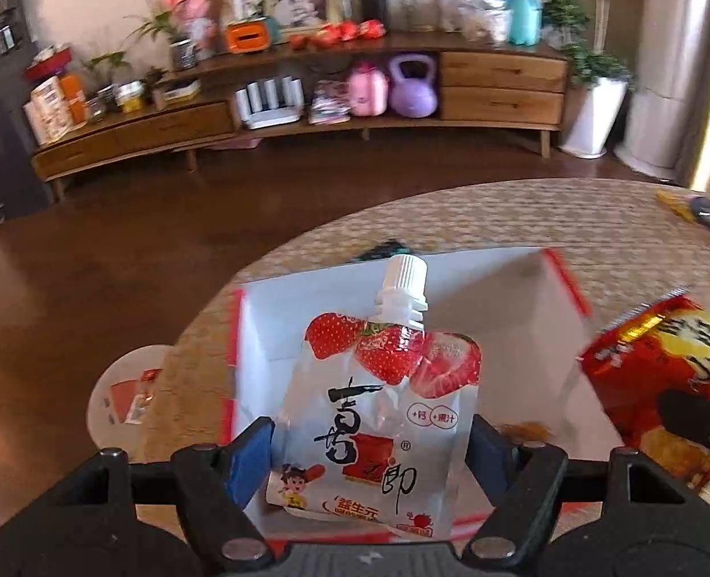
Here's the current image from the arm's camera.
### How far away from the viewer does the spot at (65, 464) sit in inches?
34.5 in.

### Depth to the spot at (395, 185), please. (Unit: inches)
61.6 in.

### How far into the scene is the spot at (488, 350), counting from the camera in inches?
16.0 in.

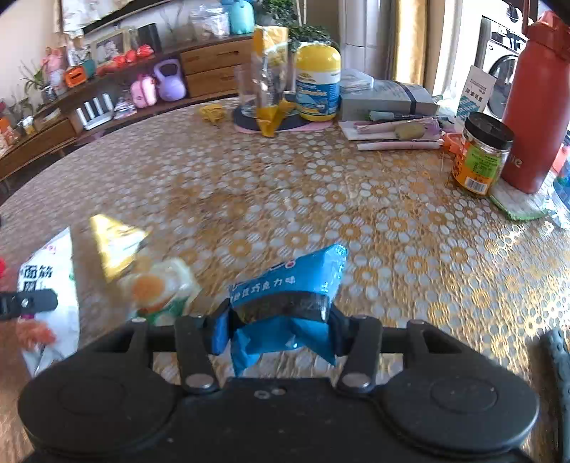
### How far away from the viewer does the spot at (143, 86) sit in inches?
47.0 in.

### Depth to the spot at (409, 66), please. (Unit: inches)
41.0 in.

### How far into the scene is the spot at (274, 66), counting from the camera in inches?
11.1 in.

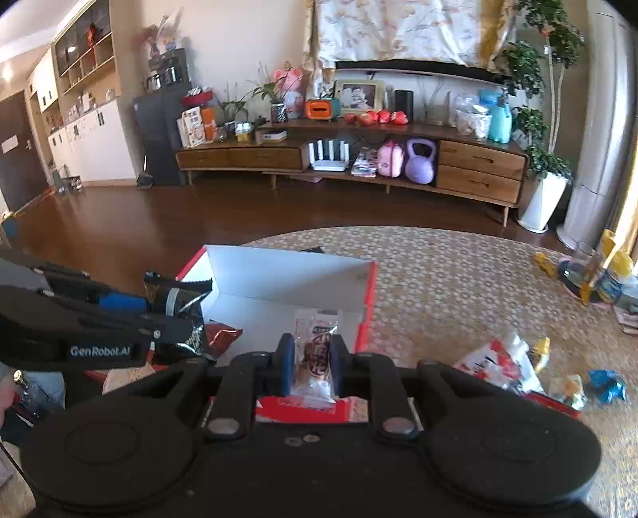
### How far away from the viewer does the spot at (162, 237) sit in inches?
68.9 in.

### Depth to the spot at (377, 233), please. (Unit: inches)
25.6 in.

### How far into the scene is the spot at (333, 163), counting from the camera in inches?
73.1 in.

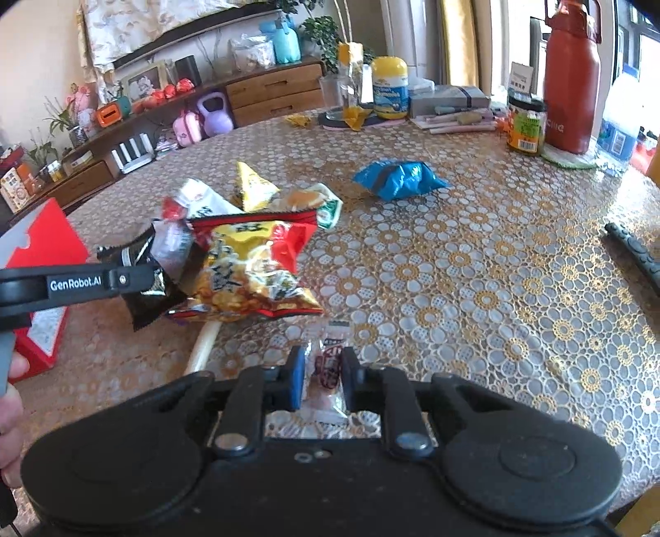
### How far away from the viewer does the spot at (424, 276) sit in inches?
9.3 in.

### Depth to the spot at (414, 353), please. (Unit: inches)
7.6 in.

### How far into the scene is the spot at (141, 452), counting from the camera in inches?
1.9 in.

